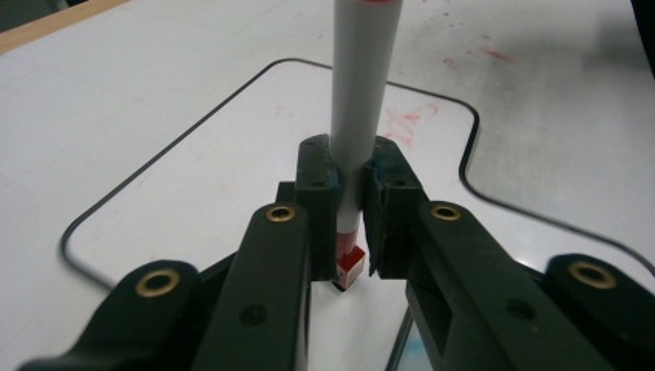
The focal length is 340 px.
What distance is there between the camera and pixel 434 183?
0.592ft

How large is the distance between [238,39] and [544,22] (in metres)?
0.304

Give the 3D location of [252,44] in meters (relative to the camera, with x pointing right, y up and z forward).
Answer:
(-0.065, 0.125, 0.296)

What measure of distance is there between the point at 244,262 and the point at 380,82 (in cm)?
5.0

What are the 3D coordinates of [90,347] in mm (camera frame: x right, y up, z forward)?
(-33, -23, 46)

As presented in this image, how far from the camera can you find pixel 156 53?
285 mm

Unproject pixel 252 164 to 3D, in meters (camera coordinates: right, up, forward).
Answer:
(-0.042, 0.011, 0.189)

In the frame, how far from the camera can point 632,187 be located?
0.184 metres

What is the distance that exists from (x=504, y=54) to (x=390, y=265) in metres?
0.279

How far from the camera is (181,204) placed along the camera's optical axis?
0.557 ft

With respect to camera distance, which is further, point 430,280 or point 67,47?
point 67,47

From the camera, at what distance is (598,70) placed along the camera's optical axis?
0.889 feet

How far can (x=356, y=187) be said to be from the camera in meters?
0.099

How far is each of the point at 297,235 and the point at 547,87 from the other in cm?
26.8

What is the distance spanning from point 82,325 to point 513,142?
0.241 m

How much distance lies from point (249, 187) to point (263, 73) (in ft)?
0.393

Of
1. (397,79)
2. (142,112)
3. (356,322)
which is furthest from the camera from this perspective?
(397,79)

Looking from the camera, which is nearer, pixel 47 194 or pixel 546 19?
pixel 47 194

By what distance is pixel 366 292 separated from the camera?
0.455ft

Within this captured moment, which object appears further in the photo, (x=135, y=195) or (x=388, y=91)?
(x=388, y=91)

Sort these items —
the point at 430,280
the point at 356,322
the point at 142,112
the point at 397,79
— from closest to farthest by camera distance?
the point at 430,280 → the point at 356,322 → the point at 142,112 → the point at 397,79

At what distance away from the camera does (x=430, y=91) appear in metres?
0.242

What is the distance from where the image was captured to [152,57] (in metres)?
0.279
